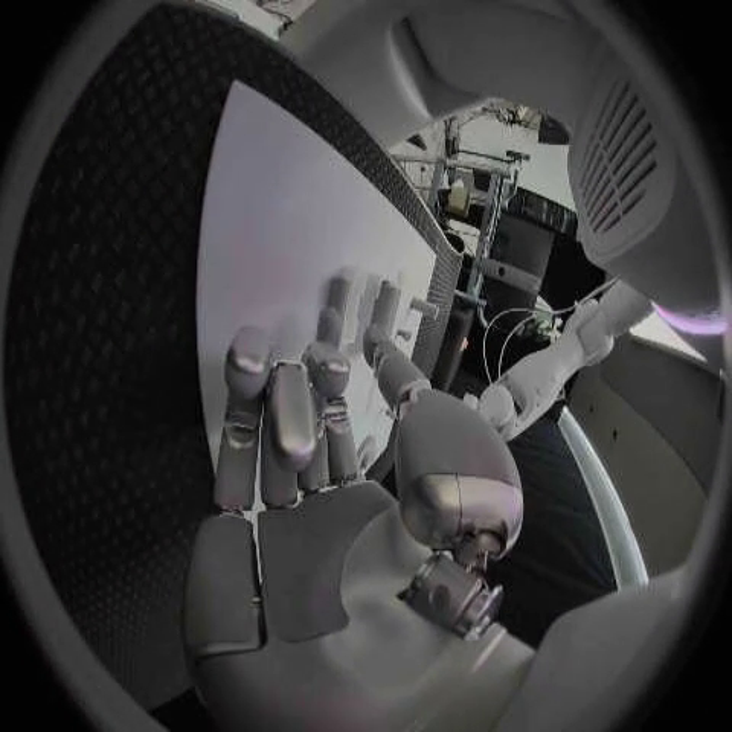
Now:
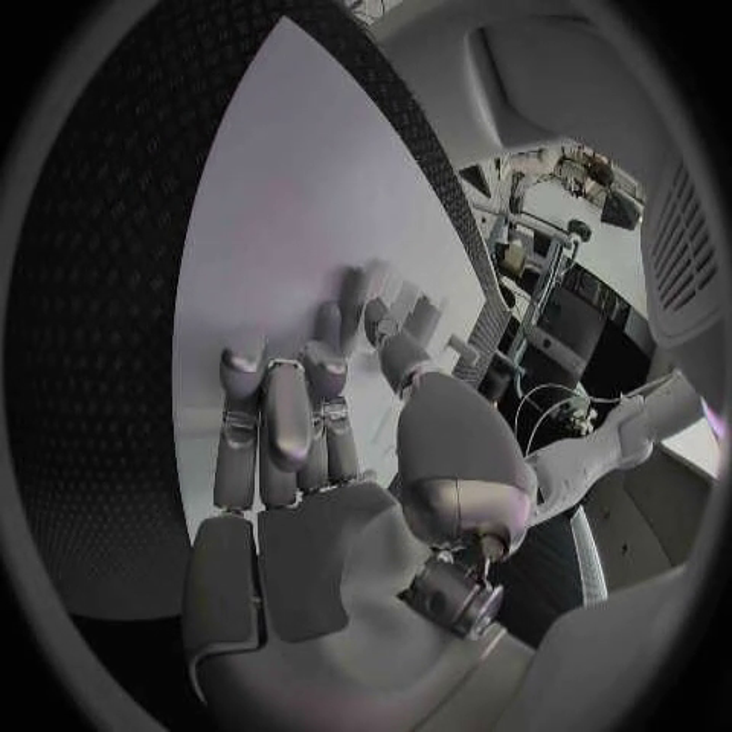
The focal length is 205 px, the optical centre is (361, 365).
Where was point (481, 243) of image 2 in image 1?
[425, 212]
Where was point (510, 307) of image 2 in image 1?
[460, 251]
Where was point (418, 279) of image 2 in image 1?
[378, 268]
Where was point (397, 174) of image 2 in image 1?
[347, 190]
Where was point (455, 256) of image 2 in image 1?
[403, 234]
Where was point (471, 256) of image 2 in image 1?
[419, 227]
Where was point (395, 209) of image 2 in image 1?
[350, 219]
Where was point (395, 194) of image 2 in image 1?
[348, 207]
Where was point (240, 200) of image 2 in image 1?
[232, 263]
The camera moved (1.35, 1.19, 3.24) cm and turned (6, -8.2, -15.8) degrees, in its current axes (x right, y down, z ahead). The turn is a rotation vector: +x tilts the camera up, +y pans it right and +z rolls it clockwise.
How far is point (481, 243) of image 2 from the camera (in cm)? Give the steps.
In image 1: (425, 212)
Lens distortion: too large to triangulate
Depth ≈ 23.4 cm
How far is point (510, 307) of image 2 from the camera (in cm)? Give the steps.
In image 1: (460, 251)
Lens distortion: too large to triangulate
Depth ≈ 46.3 cm
